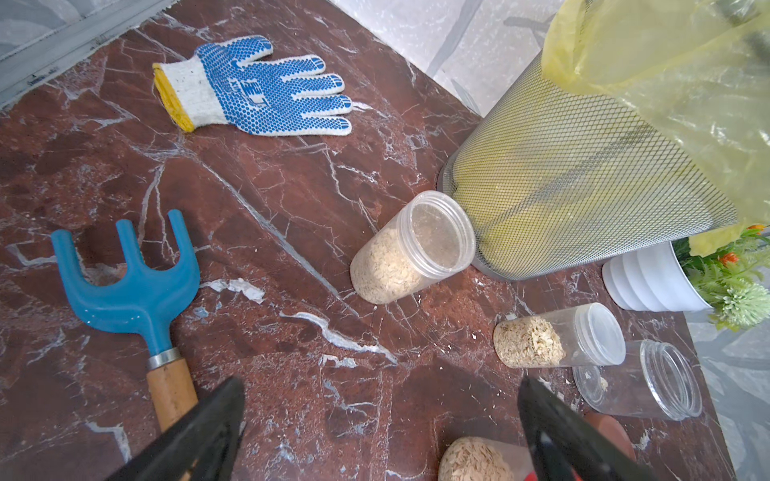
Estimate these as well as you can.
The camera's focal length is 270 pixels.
### Which side should I shove the slim jar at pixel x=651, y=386 from, left or right, so it slides out of the frame across the more distant side edge?
right

### If the gripper slid straight sideways into the slim jar, which side of the slim jar, as the camera sees it, would take the hit, right or left?
left

